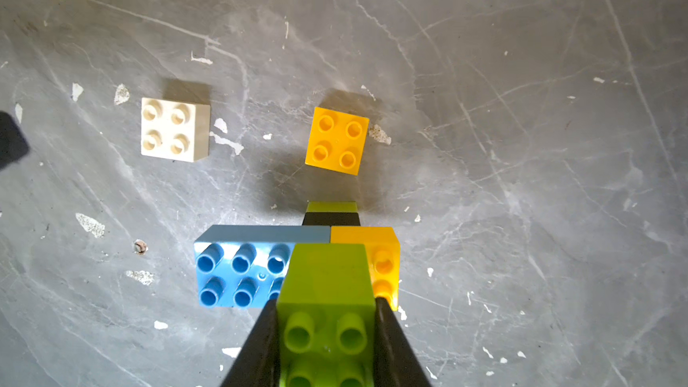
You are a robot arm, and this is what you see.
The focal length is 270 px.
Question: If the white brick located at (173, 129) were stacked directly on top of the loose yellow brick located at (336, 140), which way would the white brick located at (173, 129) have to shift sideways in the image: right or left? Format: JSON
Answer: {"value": "right"}

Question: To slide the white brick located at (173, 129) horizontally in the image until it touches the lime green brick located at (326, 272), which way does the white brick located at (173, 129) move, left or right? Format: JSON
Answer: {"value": "right"}

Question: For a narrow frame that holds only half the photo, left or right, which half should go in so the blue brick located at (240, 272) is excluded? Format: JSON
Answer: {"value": "right"}

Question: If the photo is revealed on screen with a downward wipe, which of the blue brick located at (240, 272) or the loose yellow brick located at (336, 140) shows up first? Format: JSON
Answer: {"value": "the loose yellow brick"}

